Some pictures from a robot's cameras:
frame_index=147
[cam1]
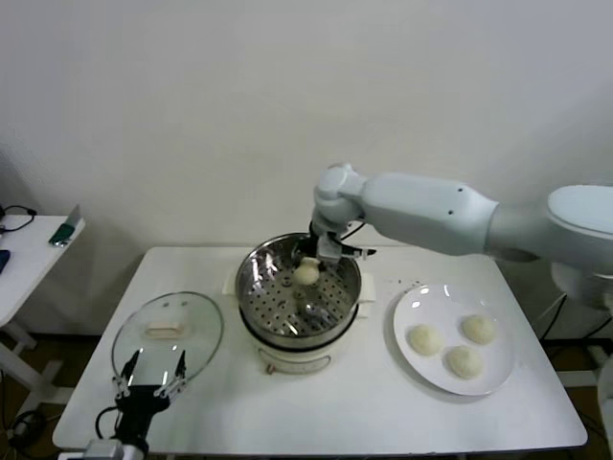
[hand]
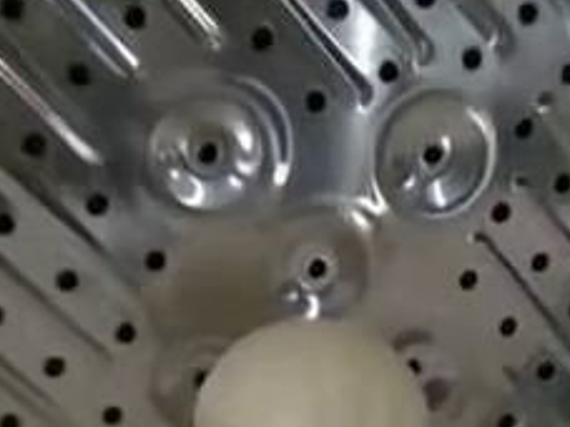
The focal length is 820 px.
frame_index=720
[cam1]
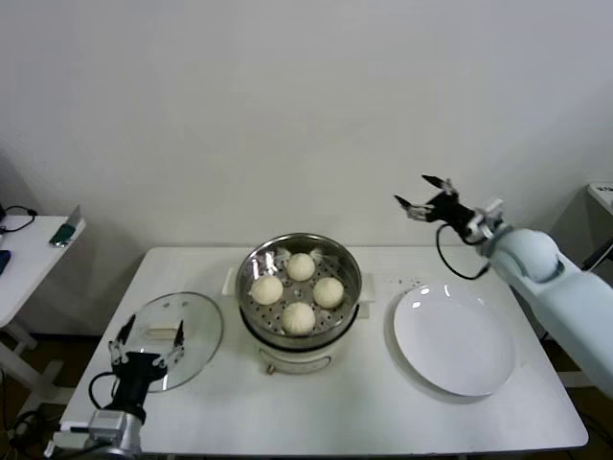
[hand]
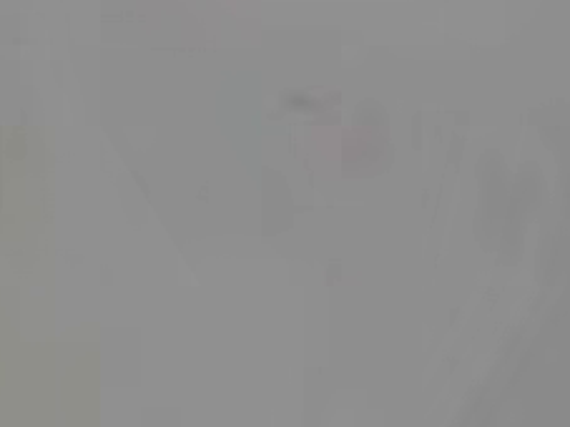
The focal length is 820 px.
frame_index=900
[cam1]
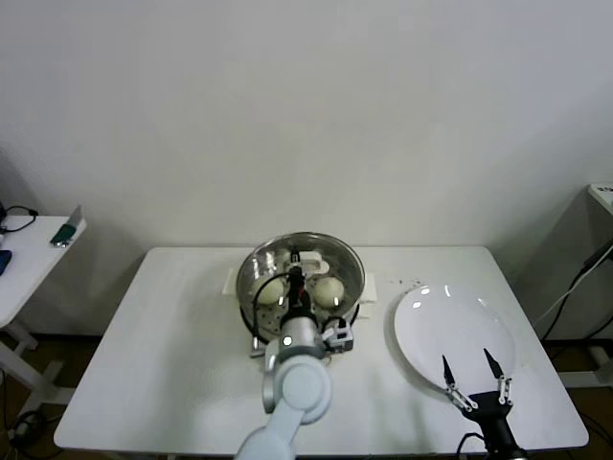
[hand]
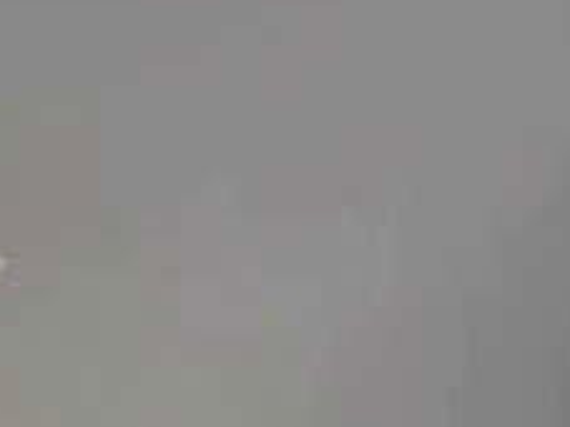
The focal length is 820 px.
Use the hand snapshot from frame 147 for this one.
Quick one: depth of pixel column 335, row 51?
about 25.6 centimeters

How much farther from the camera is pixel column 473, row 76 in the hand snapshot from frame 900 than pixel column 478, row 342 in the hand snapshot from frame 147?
39.7 centimeters

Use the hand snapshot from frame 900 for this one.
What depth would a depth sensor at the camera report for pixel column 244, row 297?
about 69.2 centimeters

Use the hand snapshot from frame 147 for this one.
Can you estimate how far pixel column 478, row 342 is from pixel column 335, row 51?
about 11.3 centimeters

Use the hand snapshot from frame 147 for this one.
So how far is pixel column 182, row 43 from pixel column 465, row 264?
about 11.9 centimeters

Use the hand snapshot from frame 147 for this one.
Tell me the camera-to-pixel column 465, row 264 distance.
about 28.0 centimeters

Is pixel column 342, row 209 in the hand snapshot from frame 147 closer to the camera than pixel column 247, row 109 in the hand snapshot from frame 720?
yes

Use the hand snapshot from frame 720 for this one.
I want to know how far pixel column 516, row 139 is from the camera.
about 34.8 centimeters

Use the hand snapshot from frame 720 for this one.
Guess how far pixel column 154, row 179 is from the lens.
about 43.7 centimeters

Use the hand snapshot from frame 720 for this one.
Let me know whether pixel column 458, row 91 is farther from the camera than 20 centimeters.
yes

